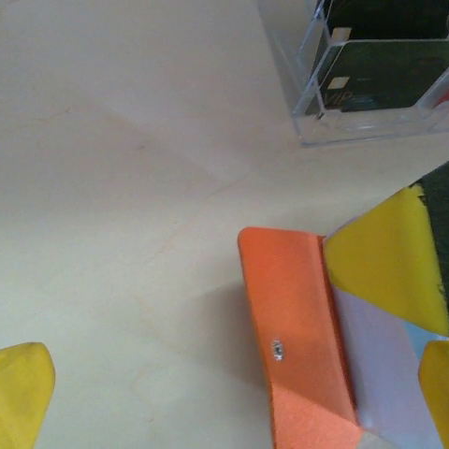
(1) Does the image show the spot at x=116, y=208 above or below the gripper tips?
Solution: In the image, the spot at x=116, y=208 is above the gripper tips.
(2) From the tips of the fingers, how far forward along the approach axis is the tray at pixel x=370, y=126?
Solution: Looks like 17.7 centimeters.
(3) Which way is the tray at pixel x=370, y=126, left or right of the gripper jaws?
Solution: The tray at pixel x=370, y=126? right.
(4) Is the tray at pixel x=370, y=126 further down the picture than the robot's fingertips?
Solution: No.
